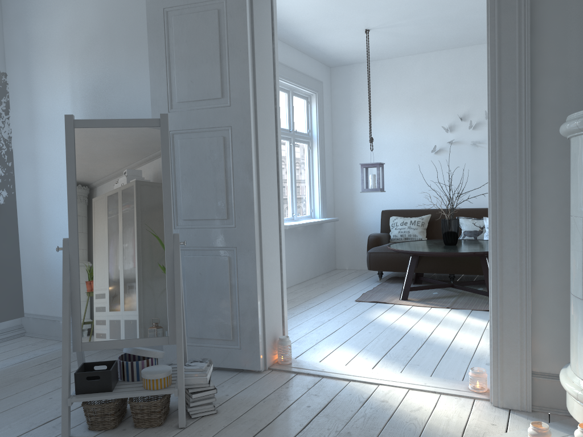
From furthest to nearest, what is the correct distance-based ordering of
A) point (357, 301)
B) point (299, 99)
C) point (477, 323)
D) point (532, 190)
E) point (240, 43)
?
point (299, 99) > point (357, 301) > point (477, 323) > point (240, 43) > point (532, 190)

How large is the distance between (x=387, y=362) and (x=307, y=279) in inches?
125

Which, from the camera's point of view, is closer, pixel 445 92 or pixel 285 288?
pixel 285 288

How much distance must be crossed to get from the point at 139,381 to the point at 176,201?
113 centimetres

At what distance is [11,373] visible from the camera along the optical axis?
3.20 metres

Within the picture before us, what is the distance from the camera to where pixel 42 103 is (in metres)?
3.86

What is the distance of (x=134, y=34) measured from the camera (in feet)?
11.2

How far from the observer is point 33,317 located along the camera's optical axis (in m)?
4.06

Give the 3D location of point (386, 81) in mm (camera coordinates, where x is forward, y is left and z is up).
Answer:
(6649, -1256, 1926)

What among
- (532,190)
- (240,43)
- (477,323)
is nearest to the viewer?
(532,190)

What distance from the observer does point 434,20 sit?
5187 millimetres

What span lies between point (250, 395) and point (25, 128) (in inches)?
111

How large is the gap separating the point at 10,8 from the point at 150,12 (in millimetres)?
1641

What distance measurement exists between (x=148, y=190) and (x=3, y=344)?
2313mm

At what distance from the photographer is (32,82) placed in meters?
3.90

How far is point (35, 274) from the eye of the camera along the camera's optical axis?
405cm

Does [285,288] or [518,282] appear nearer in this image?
[518,282]

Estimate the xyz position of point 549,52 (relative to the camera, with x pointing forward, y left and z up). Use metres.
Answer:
(2.31, -1.18, 0.80)

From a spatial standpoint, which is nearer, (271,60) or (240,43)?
(240,43)

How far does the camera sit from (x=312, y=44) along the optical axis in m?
5.89

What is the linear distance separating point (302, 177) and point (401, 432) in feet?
14.5

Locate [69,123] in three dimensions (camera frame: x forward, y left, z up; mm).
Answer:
(2435, 1070, 505)

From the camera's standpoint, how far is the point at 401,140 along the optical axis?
21.7ft
